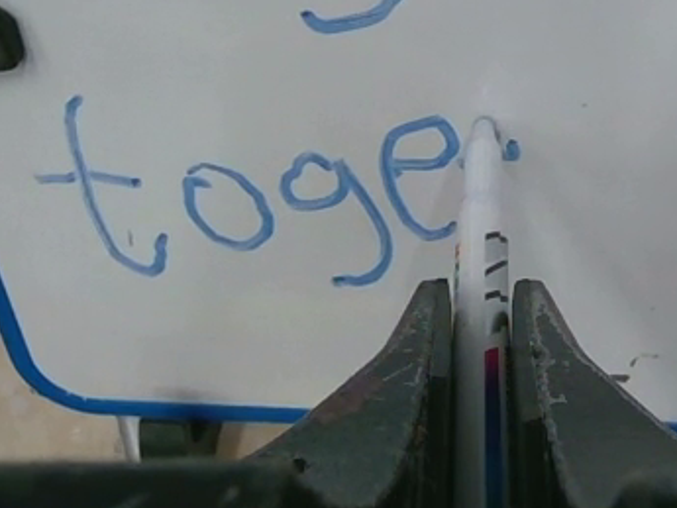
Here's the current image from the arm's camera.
Q1. How far is the spot at pixel x=621, y=102 from where the picture was taken? Reply in plain English.
A1. Relative to the camera, the spot at pixel x=621, y=102 sits at a depth of 0.177 metres.

Q2. hey which is further back, the spot at pixel x=191, y=432 or the spot at pixel x=103, y=93
Reply in plain English.
A2. Ranking the spot at pixel x=191, y=432 and the spot at pixel x=103, y=93 by depth, the farther comes out as the spot at pixel x=191, y=432.

Q3. Tell me the distance from the viewpoint to the spot at pixel x=558, y=32. Reply in plain English.
A3. Relative to the camera, the spot at pixel x=558, y=32 sits at a depth of 0.171 metres.

Q4. I want to know how far the spot at pixel x=468, y=28 is from the camera. Reply in plain English.
A4. The range from the camera to the spot at pixel x=468, y=28 is 0.176 metres.

